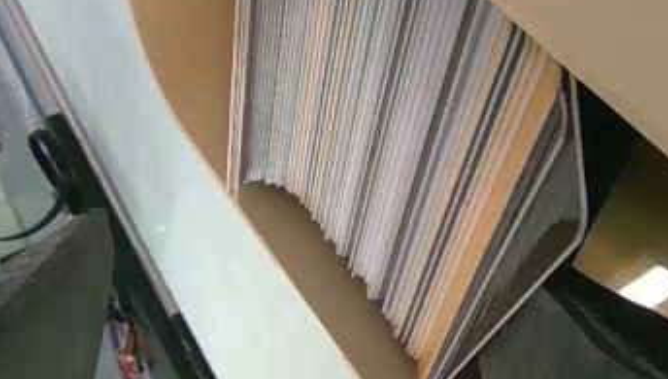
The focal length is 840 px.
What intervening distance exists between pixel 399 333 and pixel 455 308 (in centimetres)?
2.6

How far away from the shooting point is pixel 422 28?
12.5cm

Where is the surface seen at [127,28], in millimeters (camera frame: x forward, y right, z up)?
(353, -90, 70)

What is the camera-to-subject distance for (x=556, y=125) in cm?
10.9

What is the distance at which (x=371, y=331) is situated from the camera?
0.584 ft

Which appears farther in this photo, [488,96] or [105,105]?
[105,105]

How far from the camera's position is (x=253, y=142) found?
0.618ft

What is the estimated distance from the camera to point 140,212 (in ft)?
1.495

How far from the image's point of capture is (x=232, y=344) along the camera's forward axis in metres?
0.398

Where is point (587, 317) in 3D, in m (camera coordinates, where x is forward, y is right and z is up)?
(0.097, 0.028, -0.014)

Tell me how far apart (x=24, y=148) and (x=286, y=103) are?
0.584m

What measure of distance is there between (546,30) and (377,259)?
88mm

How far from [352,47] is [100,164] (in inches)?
14.55

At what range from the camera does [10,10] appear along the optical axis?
1.790ft

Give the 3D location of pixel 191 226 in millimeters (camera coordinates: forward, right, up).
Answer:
(385, -66, -17)

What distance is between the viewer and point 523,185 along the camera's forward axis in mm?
119

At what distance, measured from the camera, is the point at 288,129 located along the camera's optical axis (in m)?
0.177

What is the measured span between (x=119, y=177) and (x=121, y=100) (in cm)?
7.5

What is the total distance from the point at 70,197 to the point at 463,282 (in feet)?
1.317
